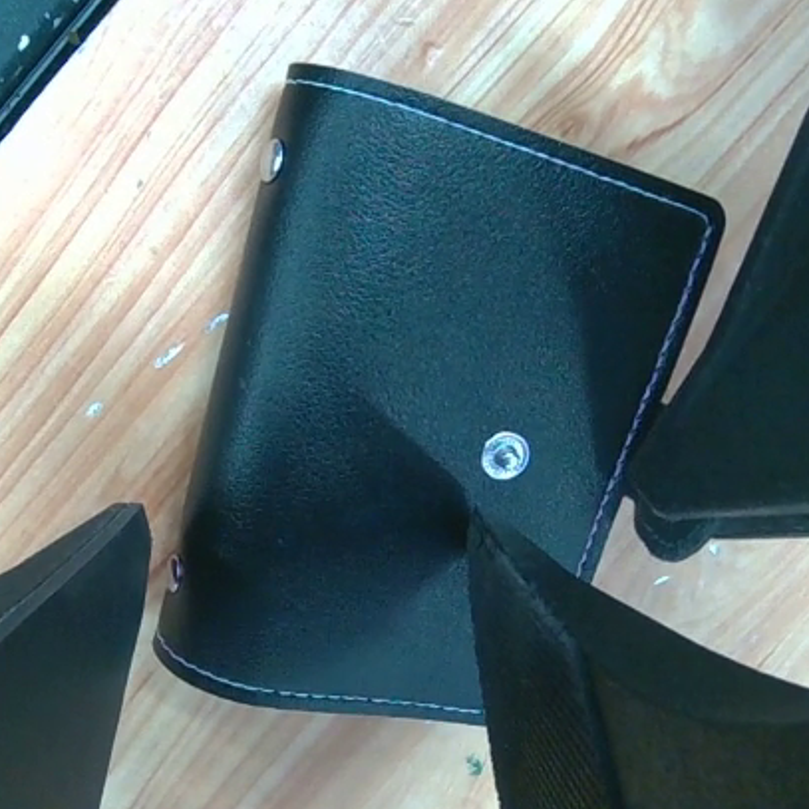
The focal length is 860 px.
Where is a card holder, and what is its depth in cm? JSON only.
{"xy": [478, 267], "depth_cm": 13.8}
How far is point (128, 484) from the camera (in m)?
0.158
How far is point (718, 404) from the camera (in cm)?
13.3
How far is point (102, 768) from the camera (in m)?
0.121
